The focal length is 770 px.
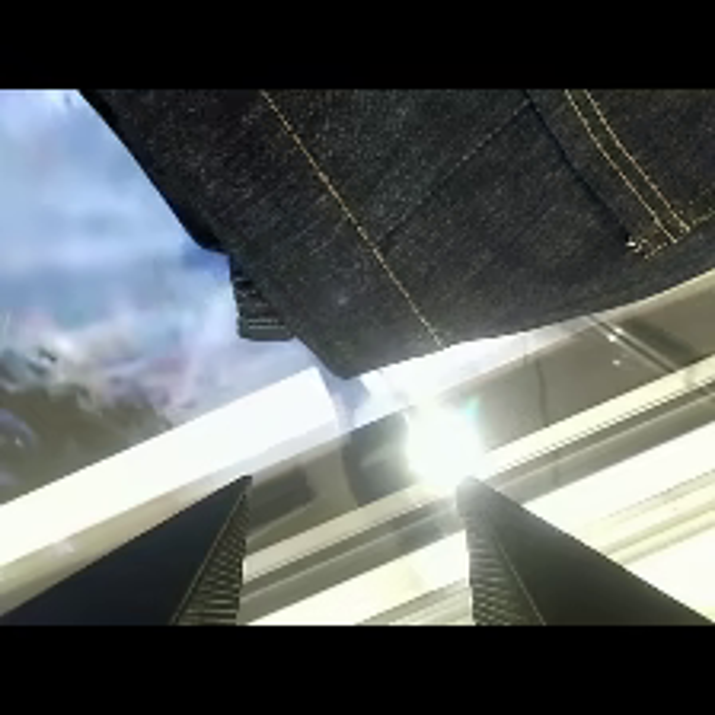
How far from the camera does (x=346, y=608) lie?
0.364 meters

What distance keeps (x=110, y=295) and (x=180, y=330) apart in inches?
1.22

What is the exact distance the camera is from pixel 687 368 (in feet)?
1.106

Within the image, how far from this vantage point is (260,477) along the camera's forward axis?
0.339 metres

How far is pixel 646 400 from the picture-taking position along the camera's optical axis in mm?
340

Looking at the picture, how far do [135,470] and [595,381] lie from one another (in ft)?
0.671

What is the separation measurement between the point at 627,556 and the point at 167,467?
0.723ft

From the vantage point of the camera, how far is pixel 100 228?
0.981ft

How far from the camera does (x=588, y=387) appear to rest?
0.336 meters

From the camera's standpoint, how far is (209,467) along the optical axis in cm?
33.7

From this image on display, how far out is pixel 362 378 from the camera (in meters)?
0.326

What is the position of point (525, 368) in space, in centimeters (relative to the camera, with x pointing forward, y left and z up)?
(33.1, -8.3, 0.0)

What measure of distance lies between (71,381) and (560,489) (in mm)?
221

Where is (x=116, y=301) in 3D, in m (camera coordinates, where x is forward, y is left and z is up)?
(0.309, 0.087, 0.027)

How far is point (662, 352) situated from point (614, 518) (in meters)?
0.082

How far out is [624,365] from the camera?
1.095 feet

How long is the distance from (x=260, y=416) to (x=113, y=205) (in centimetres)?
10.5

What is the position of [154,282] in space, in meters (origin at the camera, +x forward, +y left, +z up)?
(0.308, 0.072, 0.035)
